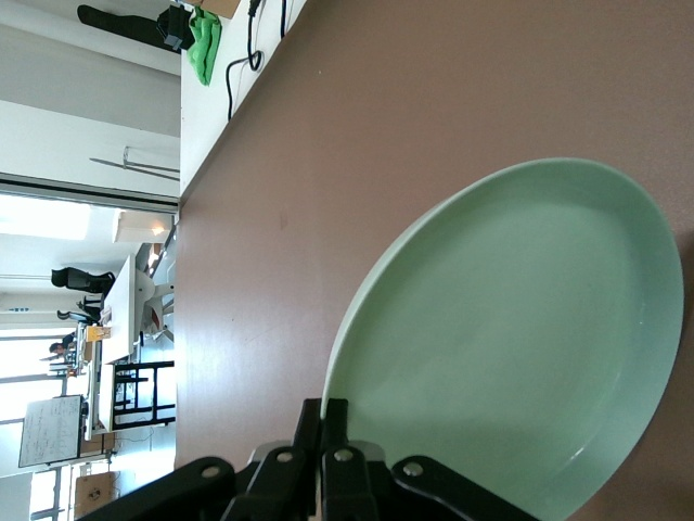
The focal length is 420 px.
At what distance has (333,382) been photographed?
6.00 inches

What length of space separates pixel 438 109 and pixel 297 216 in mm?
258

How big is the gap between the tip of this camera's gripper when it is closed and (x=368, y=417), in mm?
18

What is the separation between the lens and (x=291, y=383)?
0.544 m

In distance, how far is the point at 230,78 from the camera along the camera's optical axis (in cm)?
80.9

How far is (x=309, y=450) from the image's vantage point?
12.6 cm

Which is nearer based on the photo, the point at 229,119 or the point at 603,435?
the point at 603,435

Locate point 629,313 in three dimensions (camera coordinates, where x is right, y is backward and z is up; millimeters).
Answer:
(126, -188, -22)

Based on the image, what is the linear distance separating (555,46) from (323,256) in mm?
307

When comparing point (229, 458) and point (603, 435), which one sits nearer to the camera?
point (603, 435)

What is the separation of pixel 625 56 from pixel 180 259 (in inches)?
42.74

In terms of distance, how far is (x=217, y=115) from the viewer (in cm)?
86.9

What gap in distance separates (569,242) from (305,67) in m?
0.477

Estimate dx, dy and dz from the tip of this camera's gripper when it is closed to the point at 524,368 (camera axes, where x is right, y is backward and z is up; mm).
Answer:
(87, -20, 17)

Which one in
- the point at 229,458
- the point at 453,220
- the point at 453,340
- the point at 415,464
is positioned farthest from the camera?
the point at 229,458

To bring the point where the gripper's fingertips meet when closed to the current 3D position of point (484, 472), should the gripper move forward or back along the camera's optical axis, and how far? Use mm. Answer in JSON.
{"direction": "forward", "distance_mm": 29}

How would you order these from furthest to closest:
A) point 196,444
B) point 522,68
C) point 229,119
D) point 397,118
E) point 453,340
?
1. point 196,444
2. point 229,119
3. point 397,118
4. point 522,68
5. point 453,340

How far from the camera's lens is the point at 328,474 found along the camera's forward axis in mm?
106

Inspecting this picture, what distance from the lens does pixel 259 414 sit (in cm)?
62.9

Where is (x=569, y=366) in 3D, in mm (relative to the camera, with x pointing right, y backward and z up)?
(100, -190, -46)

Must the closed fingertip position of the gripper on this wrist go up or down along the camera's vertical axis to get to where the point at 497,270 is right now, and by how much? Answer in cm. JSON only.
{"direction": "up", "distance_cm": 6.0}

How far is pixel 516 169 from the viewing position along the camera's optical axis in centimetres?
14.0

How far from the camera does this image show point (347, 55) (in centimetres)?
46.4

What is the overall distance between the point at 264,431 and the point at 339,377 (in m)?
0.515

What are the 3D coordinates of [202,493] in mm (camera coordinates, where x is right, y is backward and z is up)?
(-36, -102, -56)

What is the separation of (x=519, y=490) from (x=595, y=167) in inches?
5.97

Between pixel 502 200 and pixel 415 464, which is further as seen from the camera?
pixel 502 200
